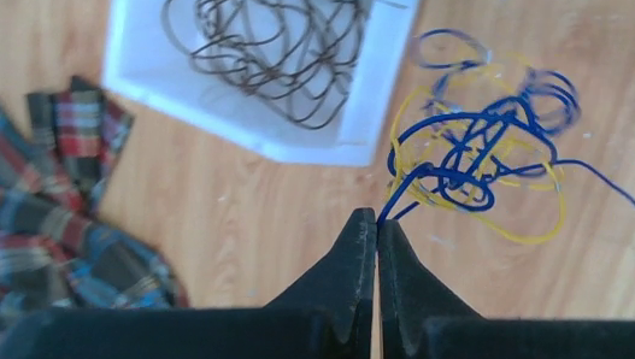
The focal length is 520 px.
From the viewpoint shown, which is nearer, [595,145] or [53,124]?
[595,145]

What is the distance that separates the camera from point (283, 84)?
37.8 centimetres

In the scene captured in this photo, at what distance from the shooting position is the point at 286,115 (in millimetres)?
365

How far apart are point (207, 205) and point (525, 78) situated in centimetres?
27.6

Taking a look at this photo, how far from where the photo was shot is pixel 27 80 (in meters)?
0.51

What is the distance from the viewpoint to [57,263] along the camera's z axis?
512 mm

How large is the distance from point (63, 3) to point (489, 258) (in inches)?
16.24

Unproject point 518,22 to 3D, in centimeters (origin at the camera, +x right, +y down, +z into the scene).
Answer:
(12.5, -9.7, 30.6)

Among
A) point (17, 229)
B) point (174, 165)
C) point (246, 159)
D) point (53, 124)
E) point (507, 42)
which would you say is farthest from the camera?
point (17, 229)

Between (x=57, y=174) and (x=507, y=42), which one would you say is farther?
(x=57, y=174)

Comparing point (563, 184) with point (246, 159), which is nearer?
point (563, 184)

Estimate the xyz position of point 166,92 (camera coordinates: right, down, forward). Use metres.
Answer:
(-0.097, -0.057, 0.349)

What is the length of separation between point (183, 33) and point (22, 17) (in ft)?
0.70

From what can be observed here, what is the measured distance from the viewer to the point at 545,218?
1.080 feet

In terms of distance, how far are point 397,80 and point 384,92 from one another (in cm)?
3.2

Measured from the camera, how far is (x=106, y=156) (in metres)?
0.48

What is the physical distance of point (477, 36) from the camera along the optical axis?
1.049 ft

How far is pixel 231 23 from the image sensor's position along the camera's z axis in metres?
0.39

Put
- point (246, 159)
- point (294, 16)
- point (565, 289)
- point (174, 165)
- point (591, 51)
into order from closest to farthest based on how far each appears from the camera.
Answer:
point (591, 51), point (565, 289), point (294, 16), point (246, 159), point (174, 165)

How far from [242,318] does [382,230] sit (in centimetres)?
9.3

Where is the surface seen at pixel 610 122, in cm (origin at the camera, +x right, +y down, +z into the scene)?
(17.8, -3.5, 29.6)

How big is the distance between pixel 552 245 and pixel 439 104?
12.0cm

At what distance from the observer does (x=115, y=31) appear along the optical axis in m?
0.35
